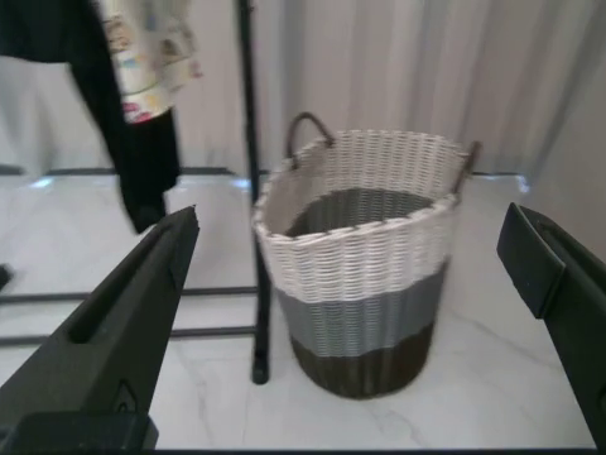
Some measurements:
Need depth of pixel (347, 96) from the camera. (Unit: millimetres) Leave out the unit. 1505
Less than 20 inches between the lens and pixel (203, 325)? No
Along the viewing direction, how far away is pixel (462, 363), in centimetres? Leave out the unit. 92.7
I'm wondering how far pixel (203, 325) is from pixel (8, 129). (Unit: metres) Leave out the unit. 1.147
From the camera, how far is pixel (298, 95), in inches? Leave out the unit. 58.5
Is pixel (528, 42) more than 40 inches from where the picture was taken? Yes
